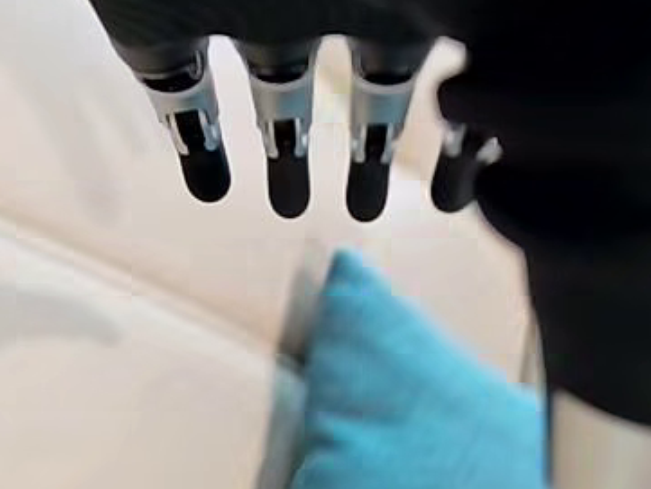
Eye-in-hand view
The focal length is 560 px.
| camera-to-pixel (x=305, y=92) distance | 5.7 in |
| spatial distance pixel (x=316, y=455) to pixel (x=305, y=92) | 8.3 in |
| far object pixel (x=316, y=455) vs pixel (x=357, y=87) | pixel (x=316, y=455) |
| camera-to-pixel (x=141, y=341) distance | 10.1 in |
| depth of pixel (x=541, y=488) | 10.3 in |
| depth separation pixel (x=417, y=71) to pixel (x=238, y=468) | 5.6 in |
| pixel (x=357, y=87) to pixel (x=541, y=488) dist | 8.7 in |
